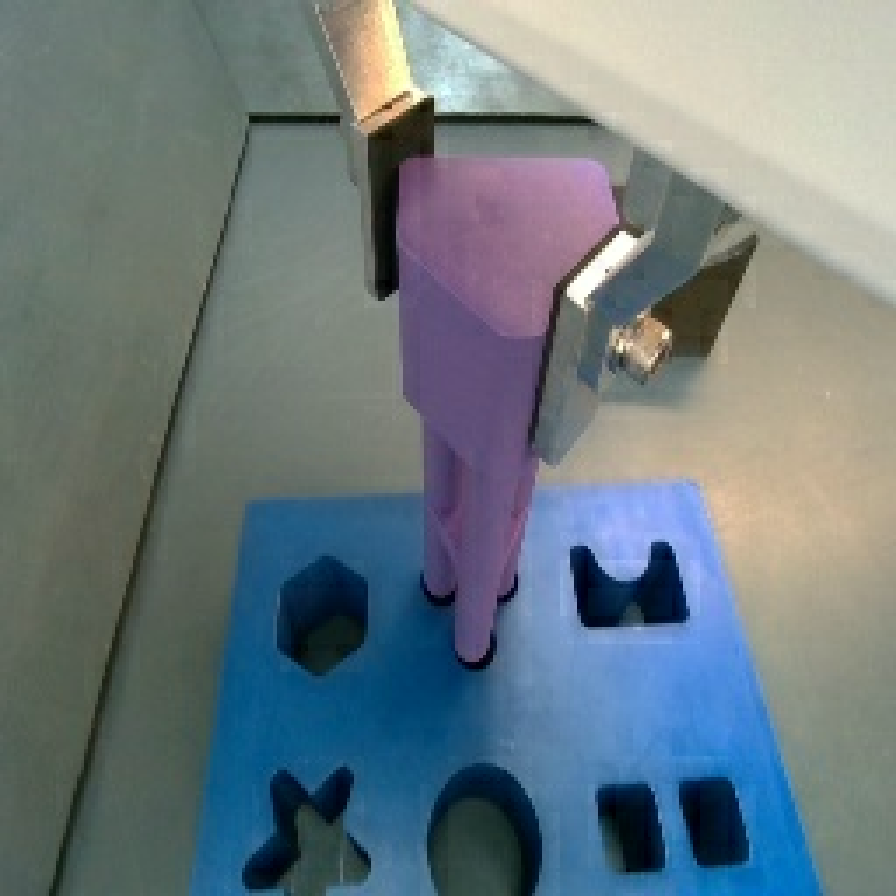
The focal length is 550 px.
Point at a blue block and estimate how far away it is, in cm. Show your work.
Pixel: (659, 729)
Opposite edges: (222, 689), (757, 689)
Size in the image = 757 − 222 = 535 px
Actual size ≈ 22.5 cm
Depth = focal length × actual size ÷ size in the image = 550 × 22.5 ÷ 535 = 23.1 cm
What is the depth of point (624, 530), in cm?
26.4
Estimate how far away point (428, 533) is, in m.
0.221
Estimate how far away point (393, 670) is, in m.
0.232
